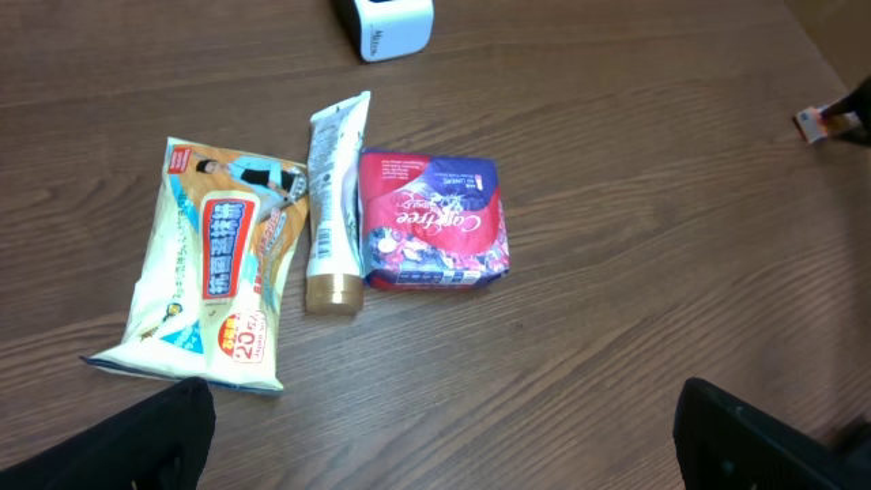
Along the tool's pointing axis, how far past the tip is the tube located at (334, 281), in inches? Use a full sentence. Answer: The axial distance from the jaws to the tube located at (334, 281) is 9.4 inches.
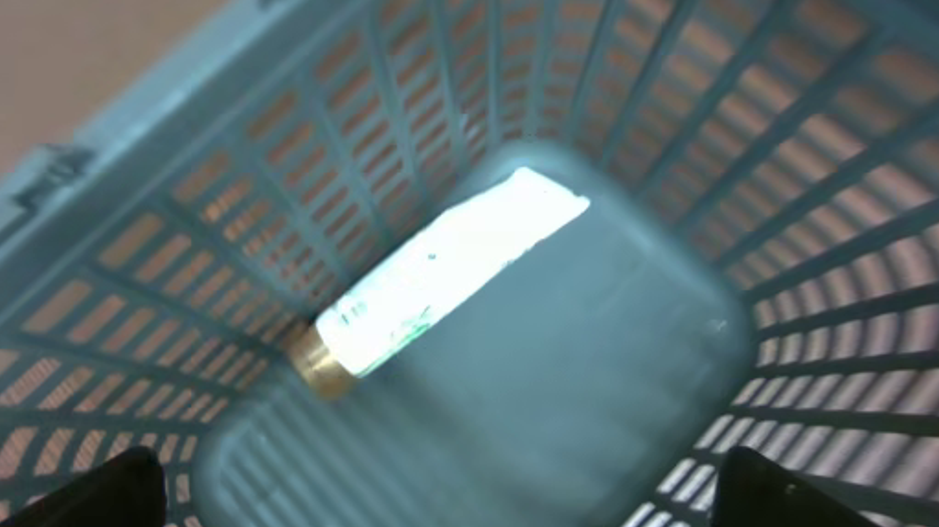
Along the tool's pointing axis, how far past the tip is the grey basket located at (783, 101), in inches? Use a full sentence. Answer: The axial distance from the jaws to the grey basket located at (783, 101) is 8.1 inches.
